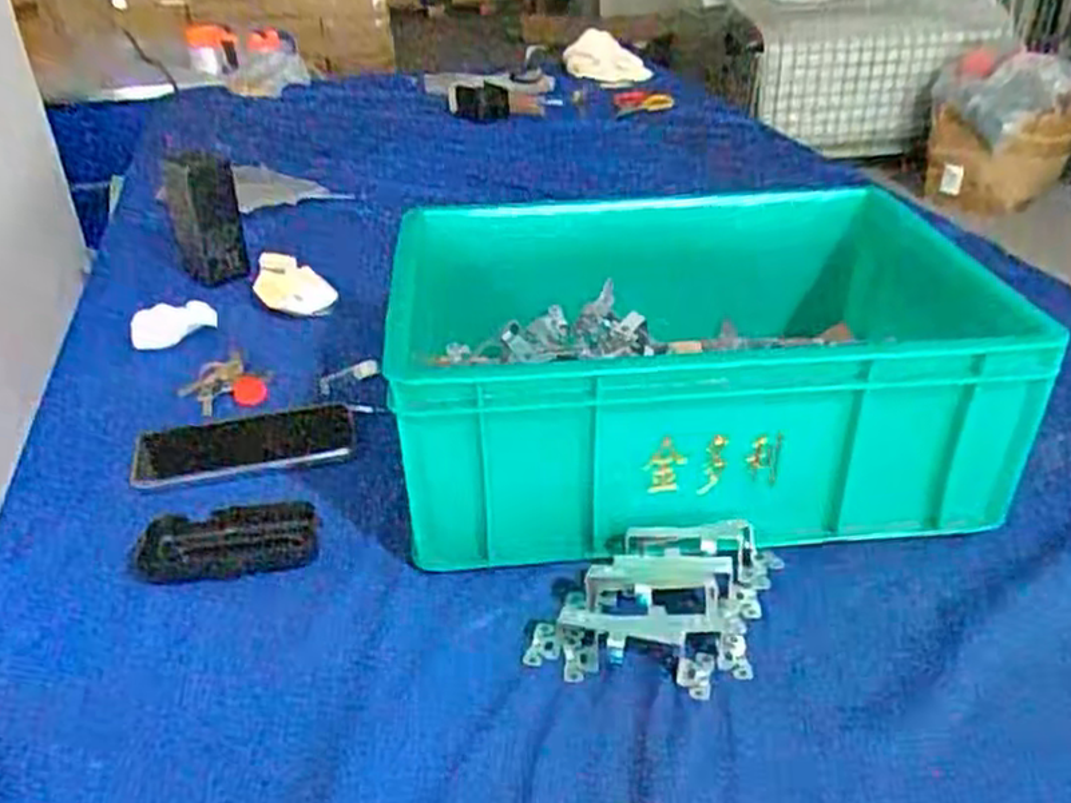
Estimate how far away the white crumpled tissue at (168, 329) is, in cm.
86.7
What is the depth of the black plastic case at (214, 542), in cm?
60.4
